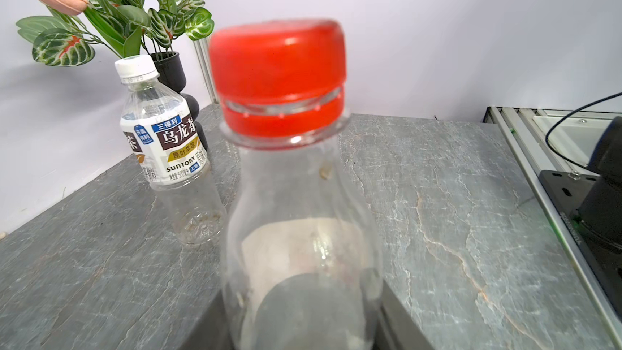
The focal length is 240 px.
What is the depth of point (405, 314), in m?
0.08
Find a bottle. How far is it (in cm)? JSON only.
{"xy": [157, 125], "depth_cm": 22.4}
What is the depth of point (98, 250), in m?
0.32
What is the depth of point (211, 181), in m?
0.29
